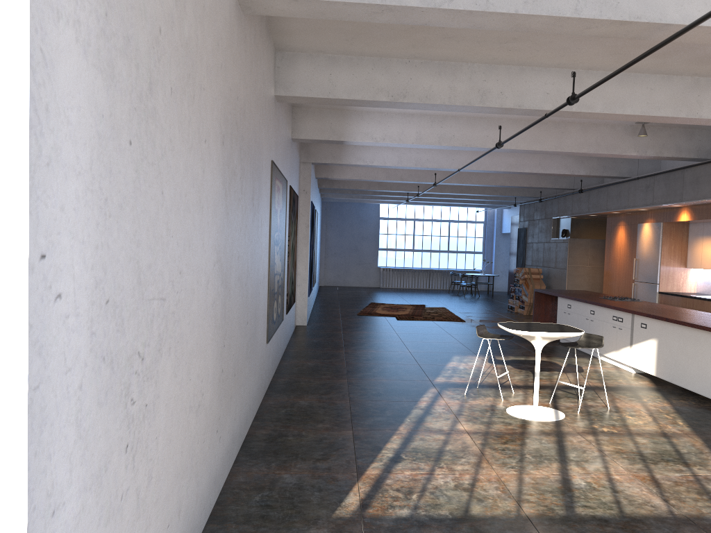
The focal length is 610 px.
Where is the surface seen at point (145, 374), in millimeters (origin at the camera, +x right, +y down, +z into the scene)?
(-945, 378, 2460)

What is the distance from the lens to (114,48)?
2.00 metres

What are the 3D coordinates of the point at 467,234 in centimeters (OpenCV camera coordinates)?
(372, -198, 2665)

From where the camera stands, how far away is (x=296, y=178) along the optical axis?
1176 centimetres

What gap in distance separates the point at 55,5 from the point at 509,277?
942 inches

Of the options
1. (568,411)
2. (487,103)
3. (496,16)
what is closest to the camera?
(496,16)

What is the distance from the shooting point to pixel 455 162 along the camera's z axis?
13168mm

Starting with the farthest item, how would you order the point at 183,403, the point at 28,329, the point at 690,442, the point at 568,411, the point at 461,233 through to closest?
the point at 461,233 → the point at 568,411 → the point at 690,442 → the point at 183,403 → the point at 28,329

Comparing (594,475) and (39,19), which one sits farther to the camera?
(594,475)

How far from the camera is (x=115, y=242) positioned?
6.81 ft

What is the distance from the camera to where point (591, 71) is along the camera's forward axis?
24.3 ft

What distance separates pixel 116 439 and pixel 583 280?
15225 millimetres

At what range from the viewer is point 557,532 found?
386 centimetres

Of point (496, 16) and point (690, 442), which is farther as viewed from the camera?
point (690, 442)

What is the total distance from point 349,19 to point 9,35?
11.7 ft

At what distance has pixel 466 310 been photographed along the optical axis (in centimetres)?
1768

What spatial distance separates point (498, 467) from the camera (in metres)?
4.99

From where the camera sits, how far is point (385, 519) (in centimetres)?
396

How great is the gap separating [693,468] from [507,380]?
3.34 m

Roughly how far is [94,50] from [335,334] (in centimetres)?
1040

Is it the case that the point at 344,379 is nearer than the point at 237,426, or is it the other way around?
the point at 237,426

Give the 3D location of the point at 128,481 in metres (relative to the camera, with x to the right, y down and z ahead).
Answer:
(-0.94, 0.75, 2.30)

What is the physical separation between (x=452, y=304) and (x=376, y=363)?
10546mm
